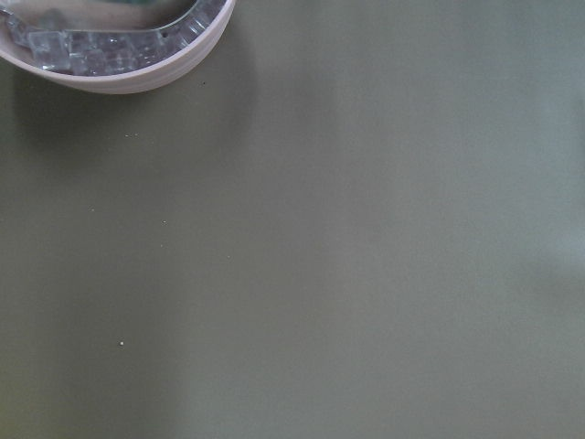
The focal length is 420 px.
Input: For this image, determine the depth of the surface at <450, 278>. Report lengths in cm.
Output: 36.7
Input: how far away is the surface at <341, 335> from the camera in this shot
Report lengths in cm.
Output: 35.5
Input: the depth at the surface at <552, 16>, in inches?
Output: 15.8
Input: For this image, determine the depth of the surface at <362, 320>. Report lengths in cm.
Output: 35.8
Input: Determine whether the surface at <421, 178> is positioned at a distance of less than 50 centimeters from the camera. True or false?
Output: True.
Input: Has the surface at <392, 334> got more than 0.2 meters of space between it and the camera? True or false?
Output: True.
